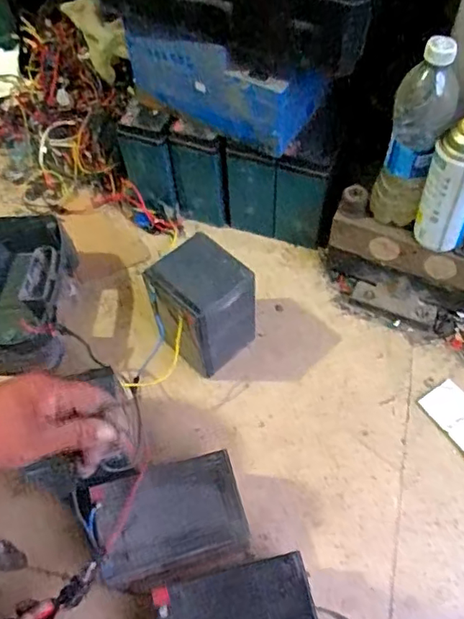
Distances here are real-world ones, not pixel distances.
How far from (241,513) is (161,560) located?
91mm

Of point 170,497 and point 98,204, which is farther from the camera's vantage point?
point 98,204

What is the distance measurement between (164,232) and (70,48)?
0.393m

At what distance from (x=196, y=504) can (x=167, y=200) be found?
0.489 metres

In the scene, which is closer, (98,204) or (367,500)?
(367,500)

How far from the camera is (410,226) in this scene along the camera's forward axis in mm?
705

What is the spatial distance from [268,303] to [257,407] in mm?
170

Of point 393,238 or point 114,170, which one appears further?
point 114,170

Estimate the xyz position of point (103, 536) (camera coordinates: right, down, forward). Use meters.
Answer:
(-0.125, 0.223, 0.506)

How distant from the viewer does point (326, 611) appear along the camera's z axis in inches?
21.21

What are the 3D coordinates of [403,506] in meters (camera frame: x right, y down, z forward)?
(0.211, 0.242, 0.607)

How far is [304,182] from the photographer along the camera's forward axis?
2.470 feet

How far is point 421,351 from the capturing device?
72.9 centimetres

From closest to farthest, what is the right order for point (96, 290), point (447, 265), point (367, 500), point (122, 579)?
point (122, 579), point (367, 500), point (447, 265), point (96, 290)

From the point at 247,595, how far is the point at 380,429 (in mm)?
288

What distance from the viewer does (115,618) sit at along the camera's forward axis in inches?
21.15

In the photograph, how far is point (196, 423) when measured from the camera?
67.8 cm

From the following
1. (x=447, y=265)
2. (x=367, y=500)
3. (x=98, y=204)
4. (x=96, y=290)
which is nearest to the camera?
(x=367, y=500)

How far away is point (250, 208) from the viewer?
81.4 centimetres

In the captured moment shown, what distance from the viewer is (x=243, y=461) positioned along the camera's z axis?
646mm

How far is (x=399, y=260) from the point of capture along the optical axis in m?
0.722

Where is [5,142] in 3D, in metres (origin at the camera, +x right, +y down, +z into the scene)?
(-0.388, -0.284, 0.972)

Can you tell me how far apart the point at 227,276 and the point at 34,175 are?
1.600 ft
